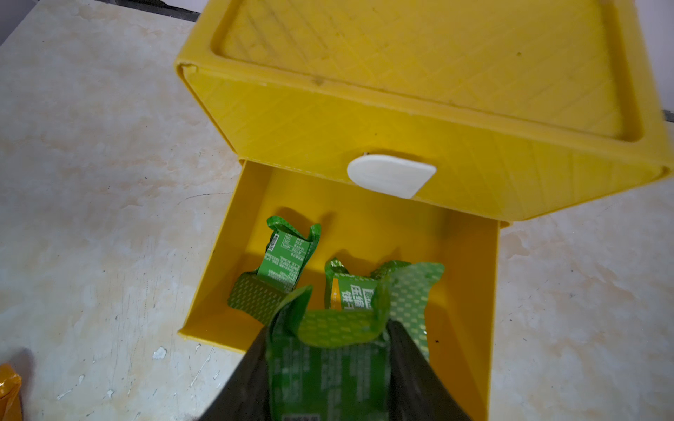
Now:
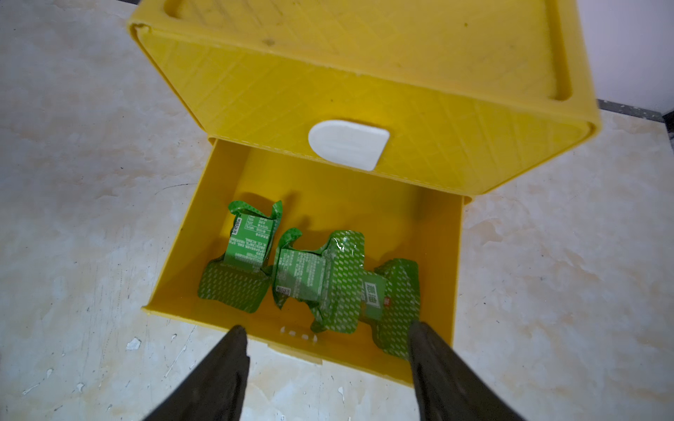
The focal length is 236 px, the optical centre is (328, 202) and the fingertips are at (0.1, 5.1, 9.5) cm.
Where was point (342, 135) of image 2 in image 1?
[385, 168]
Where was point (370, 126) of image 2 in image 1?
[416, 162]
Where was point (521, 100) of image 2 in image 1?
[586, 140]
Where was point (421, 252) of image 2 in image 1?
[448, 268]
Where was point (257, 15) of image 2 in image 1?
[301, 49]
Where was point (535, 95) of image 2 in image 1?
[599, 134]
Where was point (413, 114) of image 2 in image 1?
[462, 149]
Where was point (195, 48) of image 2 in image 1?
[241, 86]
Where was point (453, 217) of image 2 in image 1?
[488, 239]
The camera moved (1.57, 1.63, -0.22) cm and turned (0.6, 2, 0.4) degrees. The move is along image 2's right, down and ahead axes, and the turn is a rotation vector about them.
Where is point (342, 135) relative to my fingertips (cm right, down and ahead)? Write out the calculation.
Same point in image 1: (385, 168)
Lens distortion: small
Without the rotation = (385, 168) rotated by (-0.6, -2, -0.4) degrees = (376, 170)
Shift in y = 170 - 135 = 35 px
Pixels from centre = 170 - 202 = -32 px
Depth = (focal length · move down - pixels from centre · move ahead) / shift = (236 · 1.63 - (-32) · (-0.22)) / 35 = (384.68 - 7.04) / 35 = 377.64 / 35 = 10.8 cm
Right of the camera ≈ 0.6 cm
Down from the camera ≈ -2.9 cm
Offset = (right, down, depth) - fingertips = (0.6, -2.9, 10.8) - (0.1, 5.1, 9.5) = (0.5, -8.0, 1.3) cm
Between the fingers? no
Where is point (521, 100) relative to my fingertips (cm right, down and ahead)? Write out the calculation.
Same point in image 1: (586, 140)
Lens distortion: small
Without the rotation = (586, 140) rotated by (-0.6, -2, -0.4) degrees = (568, 143)
Shift in x = 568 - 521 = 47 px
Pixels from centre = 568 - 328 = 240 px
Depth = (focal length · move right - pixels from centre · move ahead) / shift = (236 · 1.57 - 240 · (-0.22)) / 47 = (370.52 - (-52.8)) / 47 = 423.32 / 47 = 9.0 cm
Right of the camera ≈ 7.4 cm
Down from the camera ≈ -3.6 cm
Offset = (right, down, depth) - fingertips = (7.4, -3.6, 9.0) - (0.1, 5.1, 9.5) = (7.3, -8.7, -0.5) cm
Between the fingers? no
